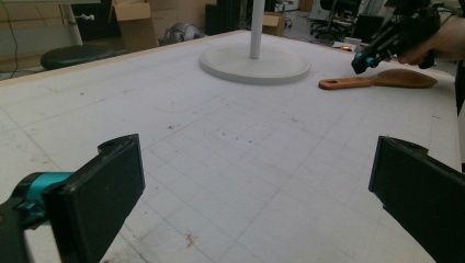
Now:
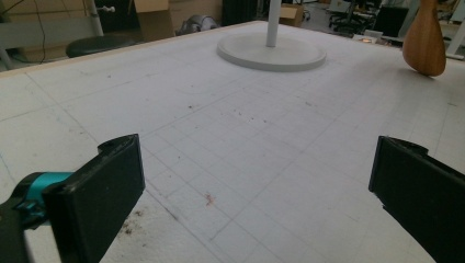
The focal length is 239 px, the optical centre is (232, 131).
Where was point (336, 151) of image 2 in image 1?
[325, 174]
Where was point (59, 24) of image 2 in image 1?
[34, 33]
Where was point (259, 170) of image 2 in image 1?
[245, 200]
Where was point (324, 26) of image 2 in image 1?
[305, 34]
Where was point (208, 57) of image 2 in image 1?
[190, 70]
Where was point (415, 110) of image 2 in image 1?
[401, 123]
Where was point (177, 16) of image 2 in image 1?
[159, 24]
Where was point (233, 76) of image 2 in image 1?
[215, 90]
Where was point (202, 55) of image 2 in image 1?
[183, 68]
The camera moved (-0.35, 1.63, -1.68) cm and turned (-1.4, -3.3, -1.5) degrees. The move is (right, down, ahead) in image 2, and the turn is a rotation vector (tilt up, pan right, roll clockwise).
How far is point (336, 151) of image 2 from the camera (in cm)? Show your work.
Match in image 1: (325, 174)
Lens distortion: small
Corrected for the turn = (325, 174) rotated by (1.4, 3.3, 1.5) degrees = (340, 172)
Parallax in y = 172 − 151 = 21 px
Pixels from centre = 172 − 131 = 41 px
Depth = (focal length × move down − pixels from centre × move ahead) ÷ parallax = (239 × 1.63 − 41 × (-1.68)) ÷ 21 = (389.57 − (-68.88)) ÷ 21 = 458.45 ÷ 21 = 21.8 cm
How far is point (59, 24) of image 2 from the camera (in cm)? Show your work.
Match in image 1: (34, 33)
Lens distortion: small
Corrected for the turn = (34, 33) rotated by (1.4, 3.3, 1.5) degrees = (57, 26)
Parallax in x = 57 − 59 = -2 px, too small to triangulate
Estimated depth ≈ 166.3 cm
